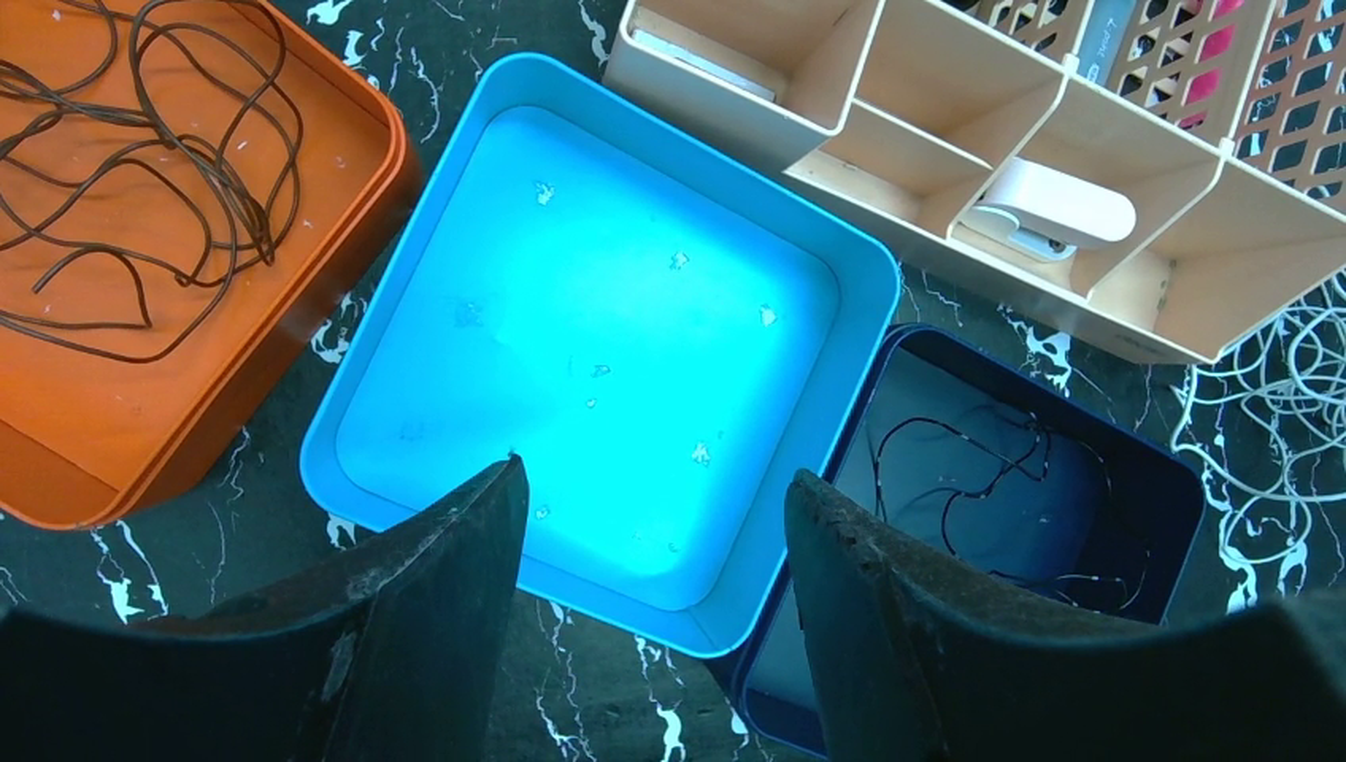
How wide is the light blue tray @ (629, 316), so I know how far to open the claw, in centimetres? 19.2 centimetres
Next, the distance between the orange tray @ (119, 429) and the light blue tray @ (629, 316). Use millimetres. 213 millimetres
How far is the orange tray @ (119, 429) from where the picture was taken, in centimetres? 27.2 centimetres
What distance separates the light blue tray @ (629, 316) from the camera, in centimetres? 31.4 centimetres
